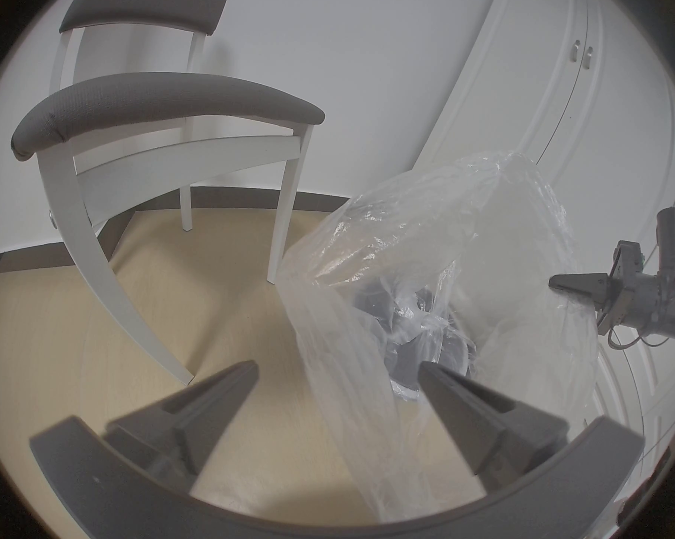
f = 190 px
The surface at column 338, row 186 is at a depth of 0.884 metres.
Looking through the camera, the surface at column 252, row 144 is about 0.188 metres away.
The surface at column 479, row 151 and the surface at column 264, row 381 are 0.864 metres apart.
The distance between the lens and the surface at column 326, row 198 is 0.912 metres.
